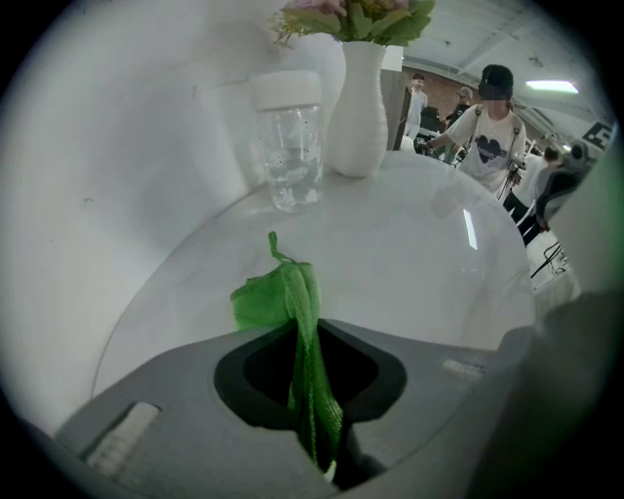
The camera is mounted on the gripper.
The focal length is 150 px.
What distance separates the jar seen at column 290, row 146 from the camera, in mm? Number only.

120

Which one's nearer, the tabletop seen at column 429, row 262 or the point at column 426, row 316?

point at column 426, row 316

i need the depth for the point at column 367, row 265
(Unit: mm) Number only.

140

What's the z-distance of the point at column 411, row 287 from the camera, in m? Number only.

0.123

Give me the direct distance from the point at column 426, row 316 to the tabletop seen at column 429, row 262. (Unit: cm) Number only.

6.1

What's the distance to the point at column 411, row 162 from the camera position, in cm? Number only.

28.4

